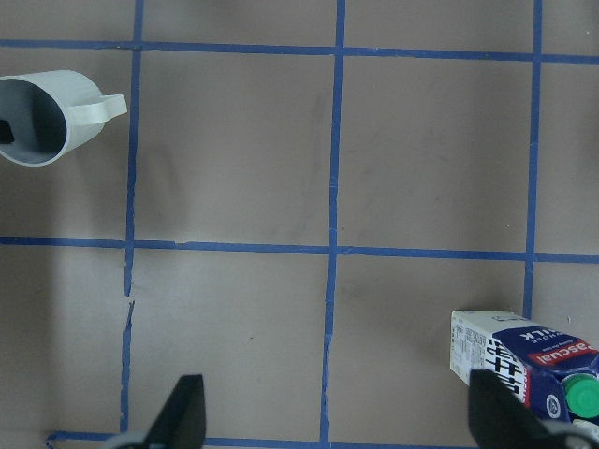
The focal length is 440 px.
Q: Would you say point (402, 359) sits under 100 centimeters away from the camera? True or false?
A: true
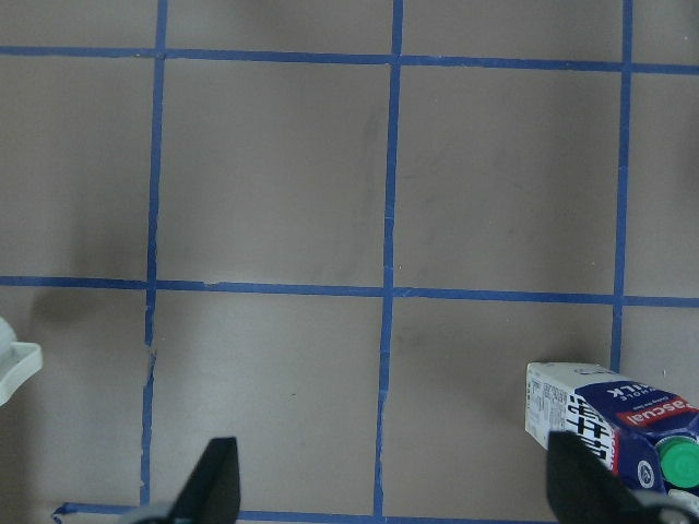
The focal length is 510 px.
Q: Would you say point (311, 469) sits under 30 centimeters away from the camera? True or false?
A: false
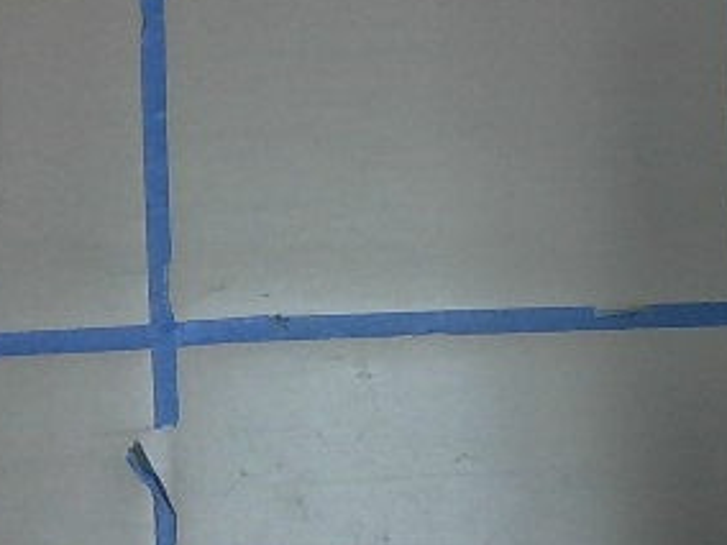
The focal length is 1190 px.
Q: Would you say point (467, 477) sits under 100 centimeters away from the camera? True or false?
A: true
